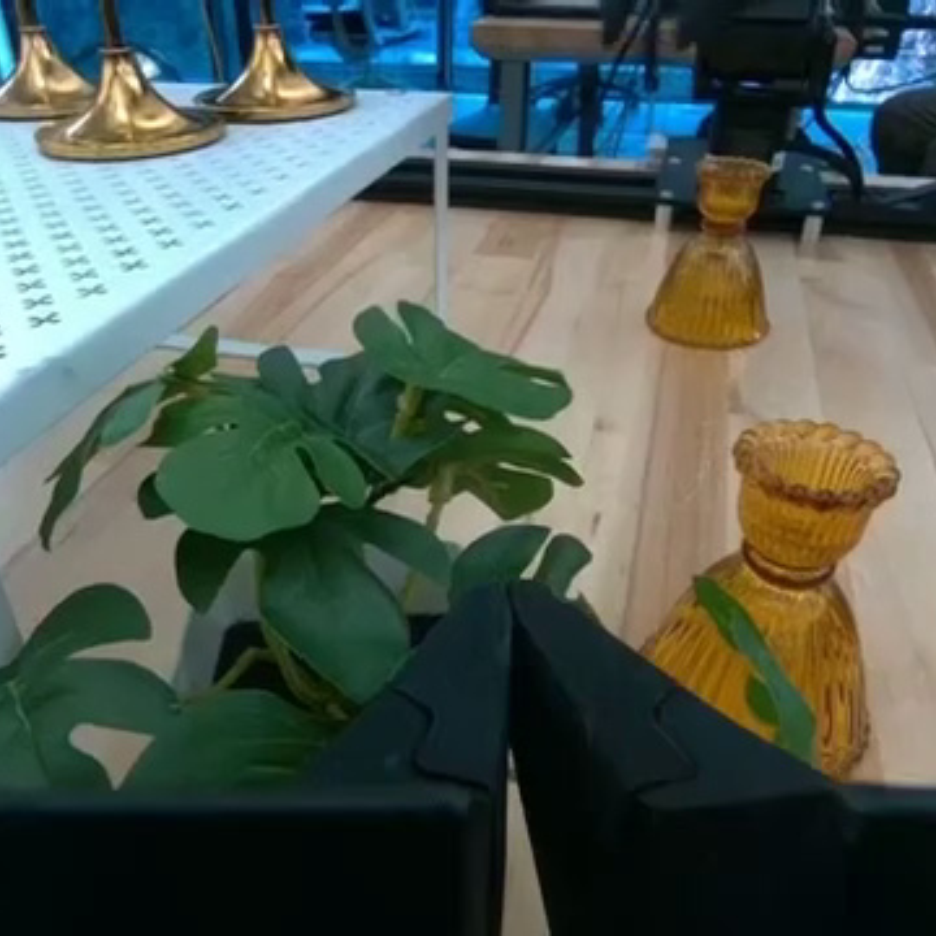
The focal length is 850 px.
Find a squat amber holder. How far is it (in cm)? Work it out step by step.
Position in the image: (705, 313)
Edge pixels: (708, 347), (711, 157)
Size in the image = √((711 - 708)² + (347 - 157)²) = 190 px
Real size ≈ 10.4 cm
Depth = focal length · real size / size in the image = 850 · 10.4 / 190 = 46.5 cm
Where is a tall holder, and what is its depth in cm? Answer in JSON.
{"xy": [128, 128], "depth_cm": 29.2}
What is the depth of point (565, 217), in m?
0.695
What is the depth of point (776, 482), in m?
0.210
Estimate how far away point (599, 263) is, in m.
0.598
